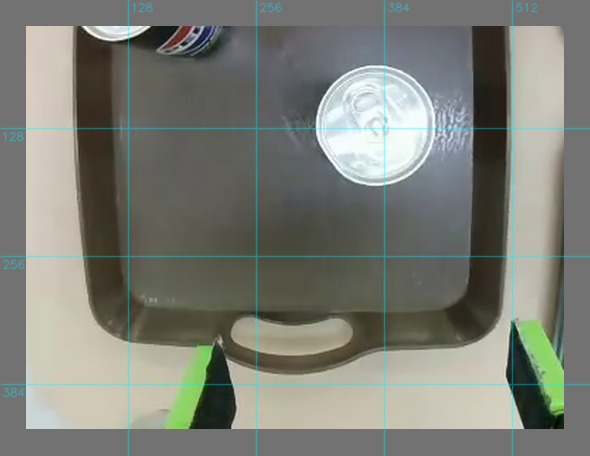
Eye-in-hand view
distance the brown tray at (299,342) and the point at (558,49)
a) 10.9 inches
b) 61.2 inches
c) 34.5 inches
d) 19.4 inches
a
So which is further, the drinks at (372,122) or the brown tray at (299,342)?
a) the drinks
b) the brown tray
b
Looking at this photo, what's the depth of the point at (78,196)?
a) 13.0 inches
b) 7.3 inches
a
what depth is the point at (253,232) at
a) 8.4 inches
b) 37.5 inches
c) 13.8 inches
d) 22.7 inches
c
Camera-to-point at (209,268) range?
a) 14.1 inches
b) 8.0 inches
a
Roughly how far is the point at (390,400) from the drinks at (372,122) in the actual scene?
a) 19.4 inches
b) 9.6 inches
b
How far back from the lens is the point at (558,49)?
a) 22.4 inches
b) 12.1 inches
b
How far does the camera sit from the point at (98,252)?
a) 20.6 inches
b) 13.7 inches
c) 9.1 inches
b
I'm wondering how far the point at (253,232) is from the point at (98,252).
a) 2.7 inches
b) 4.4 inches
b
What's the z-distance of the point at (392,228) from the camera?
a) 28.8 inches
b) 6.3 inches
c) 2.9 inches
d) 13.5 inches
d
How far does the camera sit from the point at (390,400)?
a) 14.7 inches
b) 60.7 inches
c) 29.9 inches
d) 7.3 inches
a
